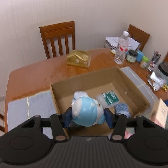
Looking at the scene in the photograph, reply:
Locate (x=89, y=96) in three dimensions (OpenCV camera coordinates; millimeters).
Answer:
(22, 52, 415)

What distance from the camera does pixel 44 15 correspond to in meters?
0.73

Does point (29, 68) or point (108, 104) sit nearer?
point (108, 104)

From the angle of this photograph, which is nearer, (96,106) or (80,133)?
(96,106)

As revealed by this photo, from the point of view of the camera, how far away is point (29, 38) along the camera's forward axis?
831 millimetres

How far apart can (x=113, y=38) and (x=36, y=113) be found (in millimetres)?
1257

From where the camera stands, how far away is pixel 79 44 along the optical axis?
1.17 metres

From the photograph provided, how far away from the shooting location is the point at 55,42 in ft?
3.27

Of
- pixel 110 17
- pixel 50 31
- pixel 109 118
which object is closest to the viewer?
pixel 109 118

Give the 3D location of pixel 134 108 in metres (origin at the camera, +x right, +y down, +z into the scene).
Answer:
(0.214, 0.103, 0.355)

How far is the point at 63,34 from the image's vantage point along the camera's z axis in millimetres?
947

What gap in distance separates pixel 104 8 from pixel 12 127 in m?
1.39

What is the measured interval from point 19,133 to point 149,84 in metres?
0.62

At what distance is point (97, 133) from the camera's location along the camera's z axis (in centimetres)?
30.6

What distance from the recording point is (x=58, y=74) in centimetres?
50.5

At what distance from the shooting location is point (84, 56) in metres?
0.52

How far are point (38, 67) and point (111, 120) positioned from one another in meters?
0.56
